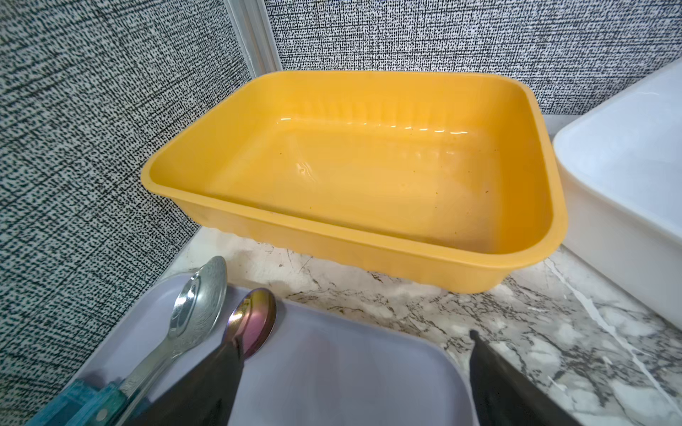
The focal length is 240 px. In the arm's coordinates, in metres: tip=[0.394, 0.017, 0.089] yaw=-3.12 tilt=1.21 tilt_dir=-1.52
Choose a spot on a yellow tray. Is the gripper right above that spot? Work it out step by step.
Yellow tray: pixel (394, 173)
Going straight down, the gripper lands at: (359, 388)
Error right in the picture ≈ 0.048 m
Error up in the picture ≈ 0.192 m
Picture right, in the arm's axes = (cos(yaw), sin(yaw)) = (cos(-3.12), sin(-3.12)) = (-1.000, -0.022)
Picture up, in the arm's axes = (-sin(yaw), cos(yaw)) = (0.022, -1.000)
Move = error right × picture right + error up × picture up = 0.048 × (-1.000, -0.022) + 0.192 × (0.022, -1.000) = (-0.044, -0.193) m
Goal = tip + move = (0.394, 0.017) + (-0.044, -0.193) = (0.350, -0.176) m
Length of the move = √((-0.044)² + (-0.193)²) = 0.198 m
Lined up (within 0.02 m)? 0.198 ≥ 0.02, so no
